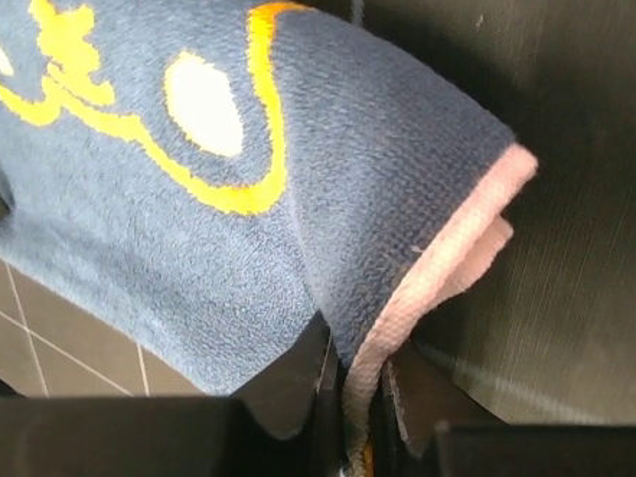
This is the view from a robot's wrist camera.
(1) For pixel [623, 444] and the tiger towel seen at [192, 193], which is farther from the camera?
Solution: The tiger towel seen at [192, 193]
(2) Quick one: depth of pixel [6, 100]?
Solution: 211 mm
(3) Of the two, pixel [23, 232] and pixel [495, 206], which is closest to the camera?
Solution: Pixel [495, 206]
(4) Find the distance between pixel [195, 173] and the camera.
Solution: 164 mm
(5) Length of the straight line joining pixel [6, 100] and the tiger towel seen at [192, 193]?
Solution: 92 mm
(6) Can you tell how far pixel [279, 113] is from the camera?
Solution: 128 mm
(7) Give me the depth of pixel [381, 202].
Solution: 108 mm
